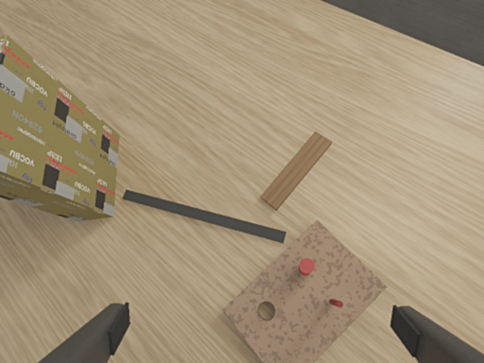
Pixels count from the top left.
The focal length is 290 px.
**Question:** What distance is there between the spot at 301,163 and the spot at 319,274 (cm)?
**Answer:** 10

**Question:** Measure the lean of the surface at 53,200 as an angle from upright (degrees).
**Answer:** 0

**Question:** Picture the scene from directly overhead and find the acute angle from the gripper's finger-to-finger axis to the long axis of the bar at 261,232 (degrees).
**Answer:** 16

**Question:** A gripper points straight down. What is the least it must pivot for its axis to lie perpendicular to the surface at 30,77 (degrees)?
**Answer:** 90

